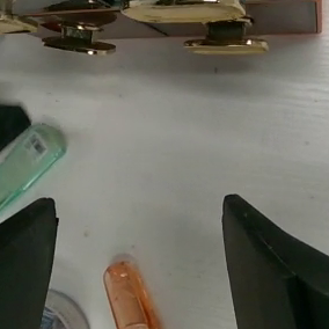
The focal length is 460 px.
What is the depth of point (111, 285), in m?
0.277
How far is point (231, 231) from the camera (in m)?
0.134
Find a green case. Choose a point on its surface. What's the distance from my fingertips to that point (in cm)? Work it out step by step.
Where the fingertips would meet: pixel (138, 206), depth ~ 14.9 cm
Green case: pixel (16, 172), depth ~ 29.4 cm
Forward = object depth - fingertip depth = 29.4 - 14.9 = 14.5 cm
Right of the fingertips ~ -8.4 cm
Down from the fingertips ~ -0.3 cm
Total distance = sqrt(forward**2 + right**2 + down**2) = sqrt(14.5**2 + (-8.4)**2 + (-0.3)**2) = 16.8 cm
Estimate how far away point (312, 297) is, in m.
0.069
